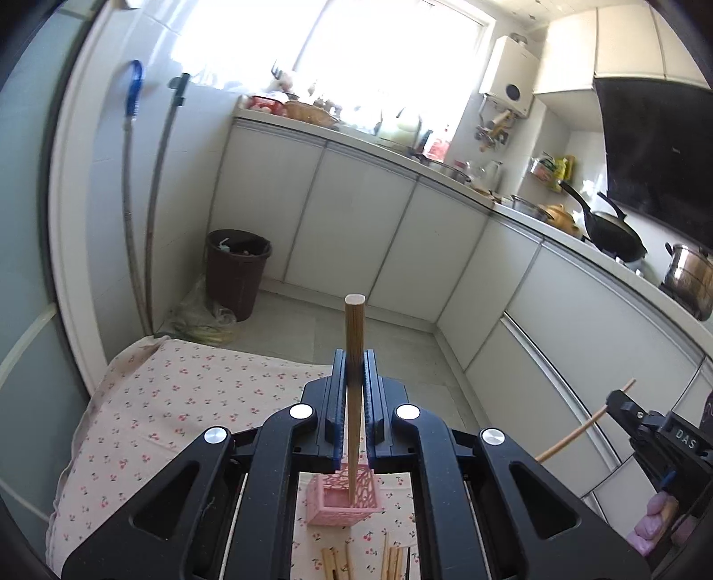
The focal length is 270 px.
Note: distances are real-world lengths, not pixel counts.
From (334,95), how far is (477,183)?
996 mm

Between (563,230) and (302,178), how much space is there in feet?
4.193

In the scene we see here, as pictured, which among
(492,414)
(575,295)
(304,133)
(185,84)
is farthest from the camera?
(304,133)

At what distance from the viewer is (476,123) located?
142.4cm

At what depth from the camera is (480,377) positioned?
988 millimetres

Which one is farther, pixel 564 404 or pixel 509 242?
pixel 509 242

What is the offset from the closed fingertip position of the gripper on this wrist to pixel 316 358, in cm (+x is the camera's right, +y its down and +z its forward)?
(-15.1, 22.0, 89.1)

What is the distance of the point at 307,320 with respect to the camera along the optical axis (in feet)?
3.999

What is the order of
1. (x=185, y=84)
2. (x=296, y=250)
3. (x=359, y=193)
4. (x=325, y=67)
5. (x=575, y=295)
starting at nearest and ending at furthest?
1. (x=185, y=84)
2. (x=575, y=295)
3. (x=359, y=193)
4. (x=296, y=250)
5. (x=325, y=67)

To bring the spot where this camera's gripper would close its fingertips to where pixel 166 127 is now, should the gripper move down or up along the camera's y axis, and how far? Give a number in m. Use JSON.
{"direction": "up", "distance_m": 0.355}

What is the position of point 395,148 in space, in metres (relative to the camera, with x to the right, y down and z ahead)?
(0.218, -0.788, 1.366)

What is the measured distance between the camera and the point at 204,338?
0.846m

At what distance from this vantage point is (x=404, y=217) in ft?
3.768

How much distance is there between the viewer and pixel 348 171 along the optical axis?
3.403 feet

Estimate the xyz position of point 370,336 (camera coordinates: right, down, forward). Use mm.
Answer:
(66, 211, 1268)

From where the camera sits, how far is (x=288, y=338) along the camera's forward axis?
3.470ft

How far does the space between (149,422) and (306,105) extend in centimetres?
122.2

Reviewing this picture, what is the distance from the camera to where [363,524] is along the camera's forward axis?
1.003ft

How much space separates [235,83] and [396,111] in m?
0.825

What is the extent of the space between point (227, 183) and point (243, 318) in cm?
56.7

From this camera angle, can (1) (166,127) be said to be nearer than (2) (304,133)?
Yes

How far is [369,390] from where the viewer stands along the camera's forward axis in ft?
0.304

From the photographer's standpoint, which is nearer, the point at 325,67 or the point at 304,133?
the point at 304,133

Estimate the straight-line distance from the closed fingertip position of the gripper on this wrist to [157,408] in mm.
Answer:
428

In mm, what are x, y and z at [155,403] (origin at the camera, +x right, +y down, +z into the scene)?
(-342, 192, 347)

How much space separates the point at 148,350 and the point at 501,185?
190.5 centimetres

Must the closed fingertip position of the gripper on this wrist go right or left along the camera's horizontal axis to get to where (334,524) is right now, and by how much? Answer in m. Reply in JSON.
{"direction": "left", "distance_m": 0.031}
